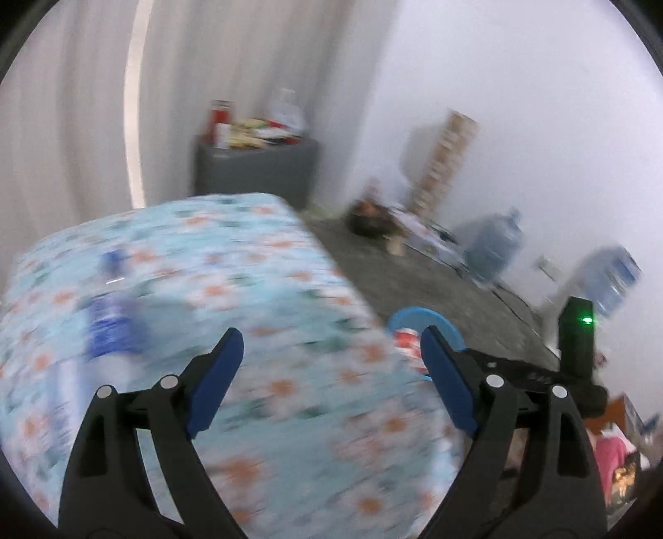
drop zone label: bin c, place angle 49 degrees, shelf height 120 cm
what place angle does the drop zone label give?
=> 49 degrees
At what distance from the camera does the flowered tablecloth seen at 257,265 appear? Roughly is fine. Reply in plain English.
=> The flowered tablecloth seen at 257,265 sits about 364 mm away.
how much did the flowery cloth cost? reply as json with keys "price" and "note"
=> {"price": null, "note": "can't tell the price from a photo"}
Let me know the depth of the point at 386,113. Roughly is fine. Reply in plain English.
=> Roughly 1177 mm from the viewpoint.
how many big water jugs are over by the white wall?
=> there are two big water jugs by the wall.
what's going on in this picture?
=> a black gripper with blue pads is held over a table with a light blue flowery cloth and a plastic bottle on it, with big water jugs and clutter on the floor by a white wall.
